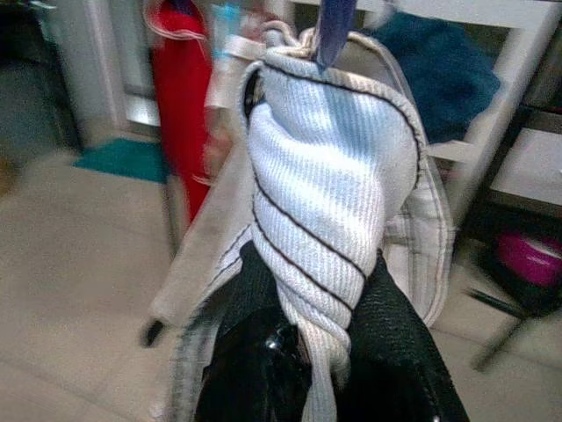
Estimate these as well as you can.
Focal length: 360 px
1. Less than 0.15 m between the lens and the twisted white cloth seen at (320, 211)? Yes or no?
yes
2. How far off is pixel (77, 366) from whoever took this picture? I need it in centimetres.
86.0 cm
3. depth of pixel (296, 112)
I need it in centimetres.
6.3 cm
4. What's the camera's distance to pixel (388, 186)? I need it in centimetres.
6.3 cm
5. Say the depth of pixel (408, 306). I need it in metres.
0.062 m
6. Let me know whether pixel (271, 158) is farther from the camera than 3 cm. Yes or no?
yes
